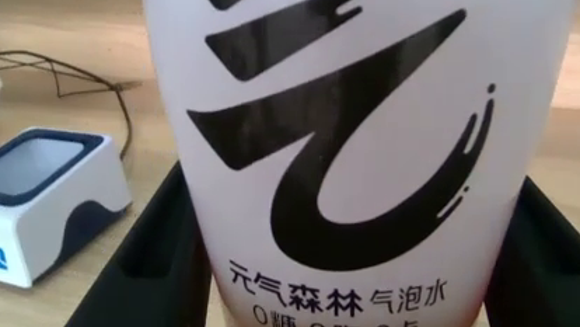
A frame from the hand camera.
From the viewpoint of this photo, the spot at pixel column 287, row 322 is 8.1 cm away.
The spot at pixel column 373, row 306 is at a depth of 7.6 cm.
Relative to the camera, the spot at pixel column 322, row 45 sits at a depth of 5.6 cm.
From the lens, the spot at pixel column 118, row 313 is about 7.2 cm away.
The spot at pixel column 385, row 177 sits 6.4 cm from the camera.
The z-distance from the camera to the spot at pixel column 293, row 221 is 7.0 cm.
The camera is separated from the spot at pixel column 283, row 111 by 6.1 cm.
